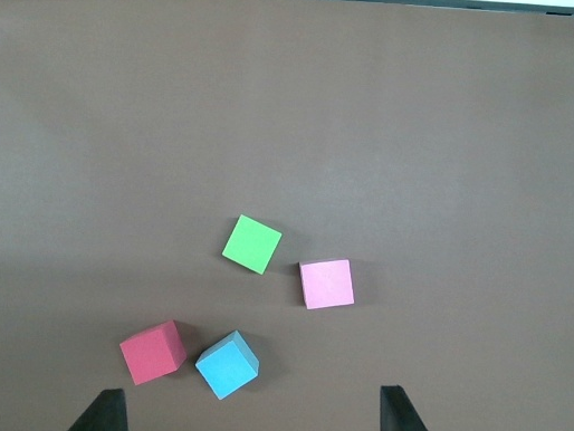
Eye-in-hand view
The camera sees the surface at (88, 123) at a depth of 63.0 centimetres.
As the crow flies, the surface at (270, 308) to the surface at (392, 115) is 32.9 centimetres.
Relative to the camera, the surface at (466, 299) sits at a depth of 62.0 centimetres.
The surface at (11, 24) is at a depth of 63.6 centimetres.
